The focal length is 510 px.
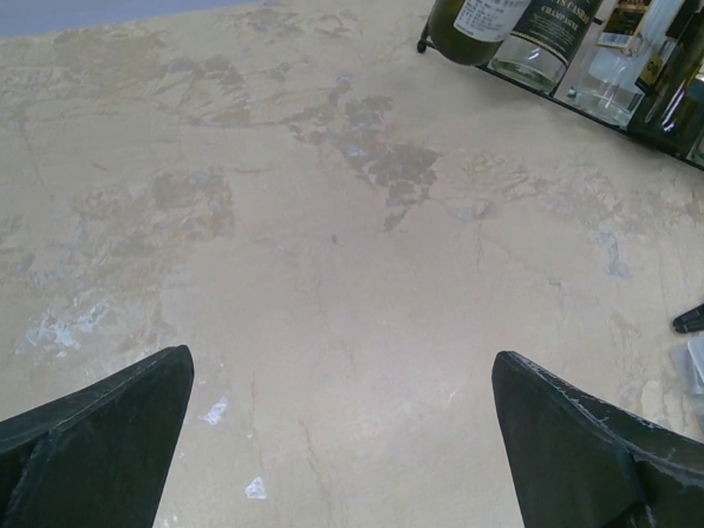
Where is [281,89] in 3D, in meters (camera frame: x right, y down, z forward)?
(-0.078, -0.194, 0.573)

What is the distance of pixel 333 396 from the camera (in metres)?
0.44

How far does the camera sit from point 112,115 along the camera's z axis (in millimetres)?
531

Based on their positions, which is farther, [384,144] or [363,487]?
[384,144]

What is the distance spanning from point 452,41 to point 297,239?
0.760 ft

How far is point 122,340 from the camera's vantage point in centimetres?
43.9

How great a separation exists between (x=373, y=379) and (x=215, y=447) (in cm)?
14.3

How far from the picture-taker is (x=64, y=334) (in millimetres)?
434

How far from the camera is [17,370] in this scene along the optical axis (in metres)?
0.42

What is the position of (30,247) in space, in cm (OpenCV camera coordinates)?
(-28.8, -1.5, 46.2)

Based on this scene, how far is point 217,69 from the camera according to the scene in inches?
22.56

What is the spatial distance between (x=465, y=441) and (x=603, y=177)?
347 mm

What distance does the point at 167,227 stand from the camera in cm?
48.7

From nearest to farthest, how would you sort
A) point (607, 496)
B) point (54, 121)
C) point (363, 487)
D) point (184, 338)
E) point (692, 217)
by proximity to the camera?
point (607, 496), point (363, 487), point (184, 338), point (54, 121), point (692, 217)

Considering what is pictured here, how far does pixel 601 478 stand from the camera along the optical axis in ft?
0.26

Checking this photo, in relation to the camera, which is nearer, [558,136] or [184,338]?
[184,338]

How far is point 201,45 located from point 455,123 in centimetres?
30.1

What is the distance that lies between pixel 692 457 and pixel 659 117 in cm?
60.2

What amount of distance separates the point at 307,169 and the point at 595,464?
47.8 cm

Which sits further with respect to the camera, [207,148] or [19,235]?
[207,148]

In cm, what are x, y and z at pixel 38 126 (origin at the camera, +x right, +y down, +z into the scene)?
(-31.1, -13.6, 51.4)

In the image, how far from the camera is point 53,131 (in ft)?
1.69

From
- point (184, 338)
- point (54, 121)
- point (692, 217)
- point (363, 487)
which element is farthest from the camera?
point (692, 217)
